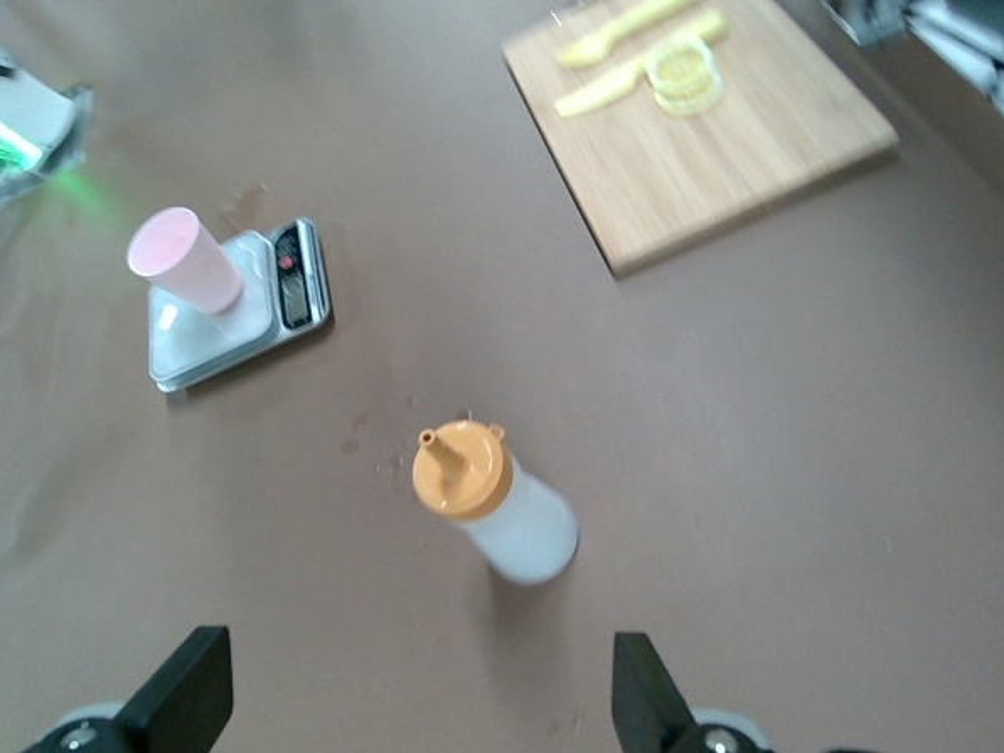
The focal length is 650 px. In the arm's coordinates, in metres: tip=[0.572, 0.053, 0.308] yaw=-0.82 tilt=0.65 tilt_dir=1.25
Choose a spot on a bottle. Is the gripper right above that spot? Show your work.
Bottle: at (472, 480)
Where the gripper would land: (615, 686)
Error right in the picture ≈ -0.041 m
Error up in the picture ≈ 0.097 m
Picture right, in the arm's axes = (cos(yaw), sin(yaw)) = (cos(-0.82), sin(-0.82)) = (0.682, -0.731)
Picture up, in the arm's axes = (-sin(yaw), cos(yaw)) = (0.731, 0.682)
Move = error right × picture right + error up × picture up = -0.041 × (0.682, -0.731) + 0.097 × (0.731, 0.682) = (0.043, 0.096) m
Target = tip + move = (0.572, 0.053) + (0.043, 0.096) = (0.615, 0.149) m
Distance to move = √(0.043² + 0.096²) = 0.105 m
Lined up (within 0.02 m)? 0.105 ≥ 0.02, so no
